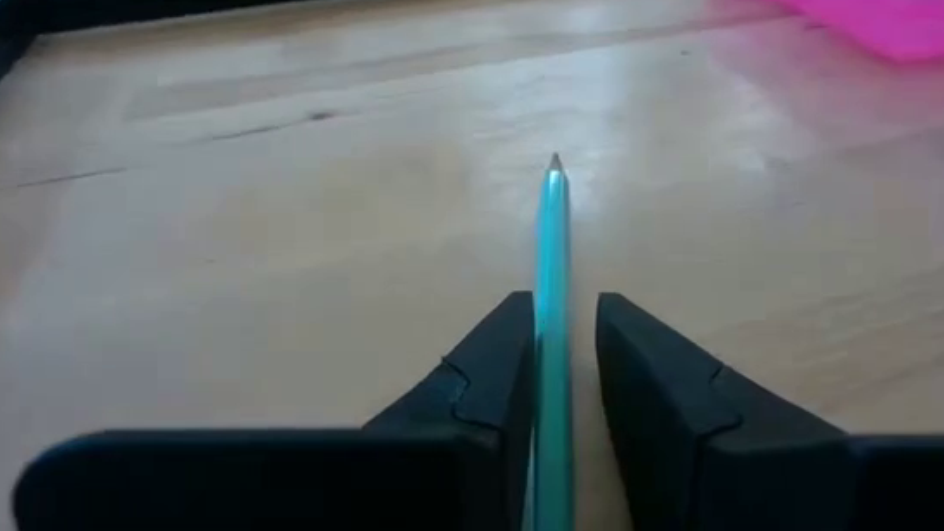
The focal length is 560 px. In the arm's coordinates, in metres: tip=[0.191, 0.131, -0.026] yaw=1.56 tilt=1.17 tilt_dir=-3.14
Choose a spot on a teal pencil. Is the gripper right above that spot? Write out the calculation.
Teal pencil: at (548, 467)
Spot straight below the gripper: (571, 343)
Error right in the image: about -0.005 m
Error up in the image: about -0.028 m
Image right, in the arm's axes = (cos(yaw), sin(yaw)) = (cos(1.56), sin(1.56)) = (0.011, 1.000)
Image up, in the arm's axes = (-sin(yaw), cos(yaw)) = (-1.000, 0.011)
Move = error right * image right + error up * image up = -0.005 * (0.011, 1.000) + (-0.028) * (-1.000, 0.011) = (0.028, -0.005) m
Goal = tip + move = (0.191, 0.131) + (0.028, -0.005) = (0.219, 0.126) m
Length of the move = sqrt(0.028^2 + (-0.005)^2) = 0.028 m
Lined up (within 0.02 m)? 0.028 >= 0.02, so no
